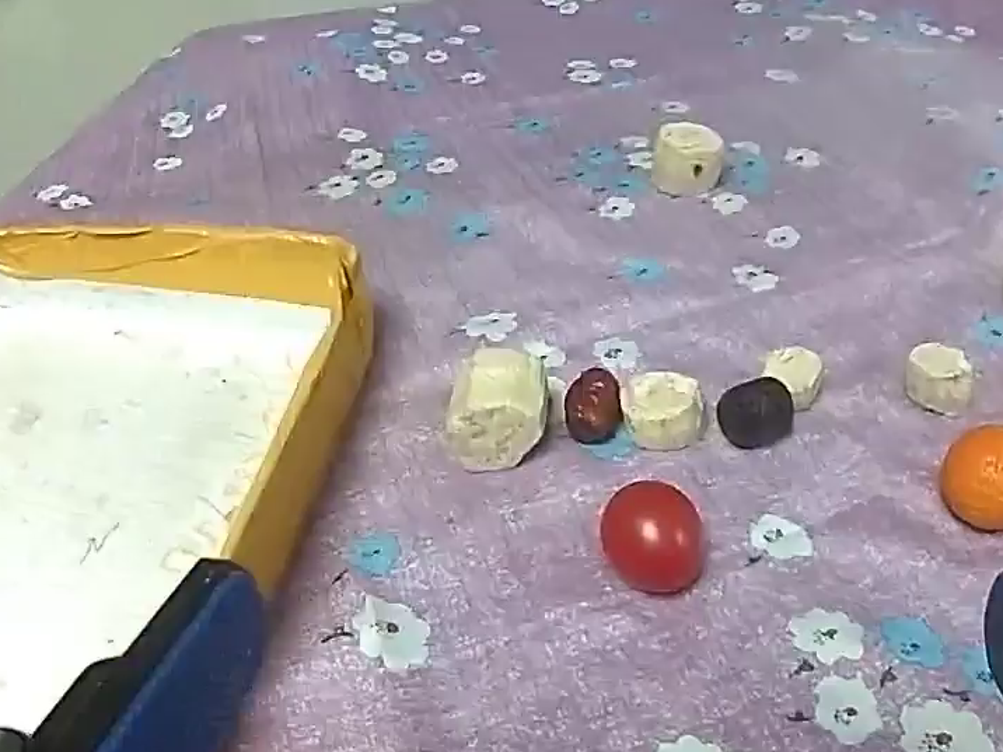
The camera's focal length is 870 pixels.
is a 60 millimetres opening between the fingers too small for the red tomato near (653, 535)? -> No
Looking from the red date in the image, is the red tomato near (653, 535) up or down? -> Down
